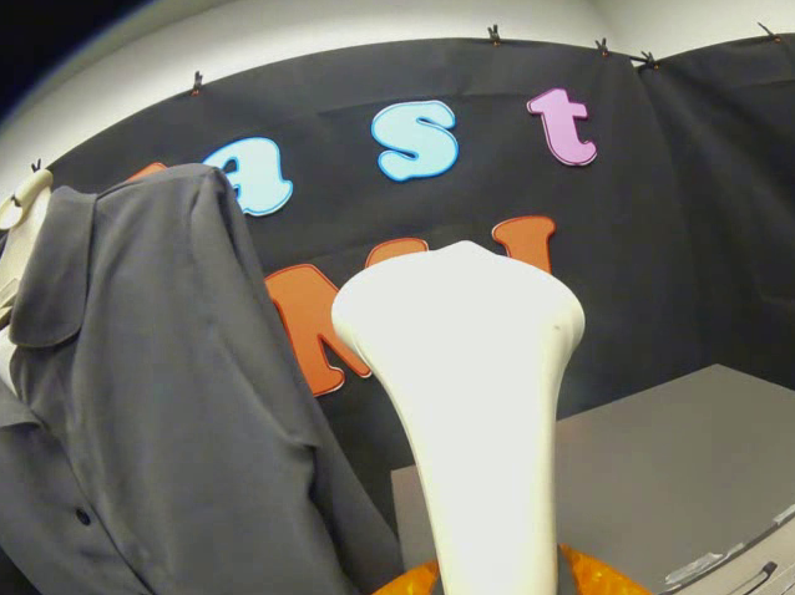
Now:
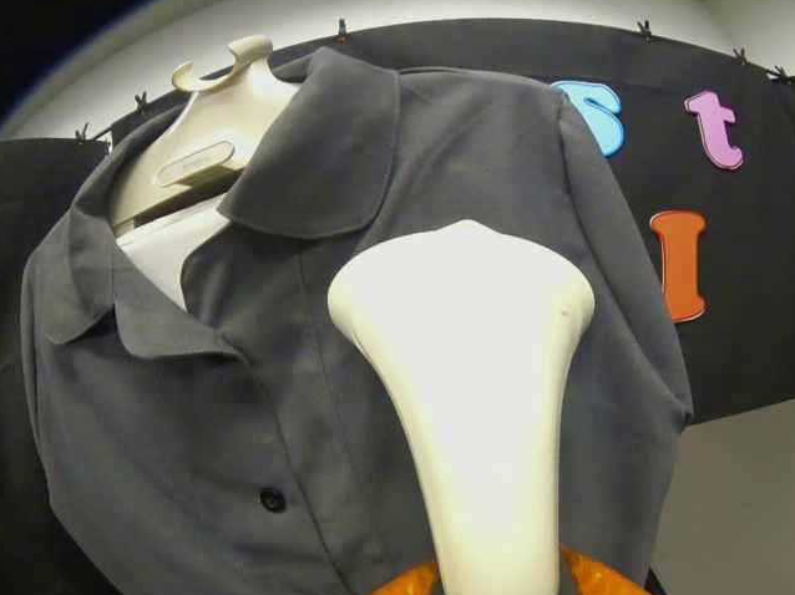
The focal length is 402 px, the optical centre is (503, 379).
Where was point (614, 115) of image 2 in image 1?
[448, 130]
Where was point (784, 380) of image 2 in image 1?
[671, 374]
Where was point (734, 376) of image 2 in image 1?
[609, 376]
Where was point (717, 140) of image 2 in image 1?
[565, 137]
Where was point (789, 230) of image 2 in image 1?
[657, 220]
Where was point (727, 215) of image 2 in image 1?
[577, 213]
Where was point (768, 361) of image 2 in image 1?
[648, 357]
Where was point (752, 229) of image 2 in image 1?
[610, 224]
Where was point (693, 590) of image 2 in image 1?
out of view
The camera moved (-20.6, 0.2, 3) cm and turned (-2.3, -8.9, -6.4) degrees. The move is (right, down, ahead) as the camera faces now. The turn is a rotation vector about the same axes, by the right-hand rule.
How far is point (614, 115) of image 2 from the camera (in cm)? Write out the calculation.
Same point in image 1: (448, 130)
Lens distortion: too large to triangulate
Estimated depth ≈ 72.7 cm
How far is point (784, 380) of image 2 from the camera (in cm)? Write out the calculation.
Same point in image 1: (671, 374)
Lens distortion: too large to triangulate
Estimated depth ≈ 111.2 cm
